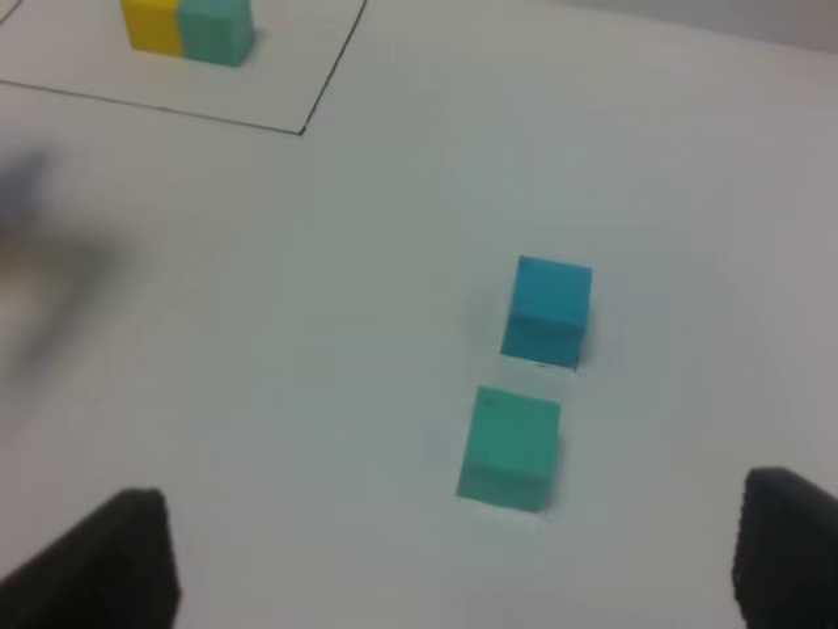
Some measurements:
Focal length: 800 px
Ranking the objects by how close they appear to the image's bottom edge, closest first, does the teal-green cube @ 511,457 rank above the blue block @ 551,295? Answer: yes
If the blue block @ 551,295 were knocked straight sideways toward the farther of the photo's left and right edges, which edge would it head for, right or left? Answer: left
